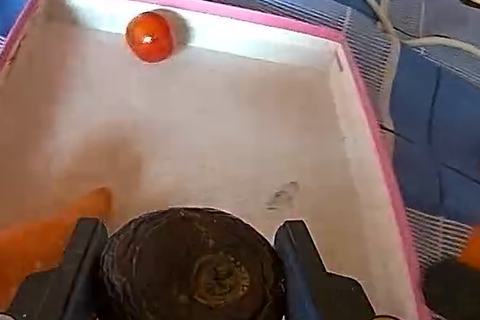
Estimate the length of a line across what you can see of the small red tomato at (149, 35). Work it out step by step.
True size ≈ 2.9 cm
Edges: (137, 16), (165, 59)
Size in the image = √((165 - 137)² + (59 - 16)²) = 51 px
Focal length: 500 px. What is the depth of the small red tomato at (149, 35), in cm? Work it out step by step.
Distance from the camera = focal length × true size / size in the image = 500 × 2.9 / 51 = 28.4 cm
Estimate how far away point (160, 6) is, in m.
0.294
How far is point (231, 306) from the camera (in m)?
0.095
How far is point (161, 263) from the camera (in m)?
0.098
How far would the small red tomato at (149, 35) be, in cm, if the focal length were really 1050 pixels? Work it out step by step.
Distance from the camera = focal length × true size / size in the image = 1050 × 2.9 / 51 = 59.7 cm
